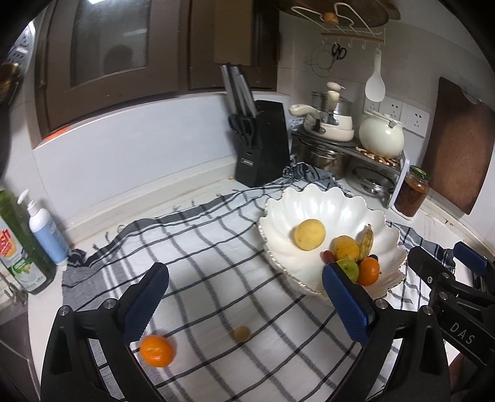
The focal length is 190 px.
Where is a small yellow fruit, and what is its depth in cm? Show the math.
Location: (310, 233)
Opposite edges: (294, 242), (324, 227)
Size in pixels = sqrt((324 - 294)^2 + (242 - 227)^2) = 34 px
Actual size: about 5.9 cm
Distance from the camera = focal length * actual size / size in pixels = 190 * 5.9 / 34 = 33.0 cm
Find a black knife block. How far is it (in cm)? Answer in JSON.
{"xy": [262, 165], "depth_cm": 49.1}
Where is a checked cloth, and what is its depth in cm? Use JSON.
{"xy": [299, 351], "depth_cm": 19.9}
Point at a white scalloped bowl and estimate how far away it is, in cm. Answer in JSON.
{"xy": [342, 215], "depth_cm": 39.6}
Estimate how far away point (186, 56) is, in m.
0.36
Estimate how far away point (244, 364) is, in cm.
18.6
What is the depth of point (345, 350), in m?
0.19
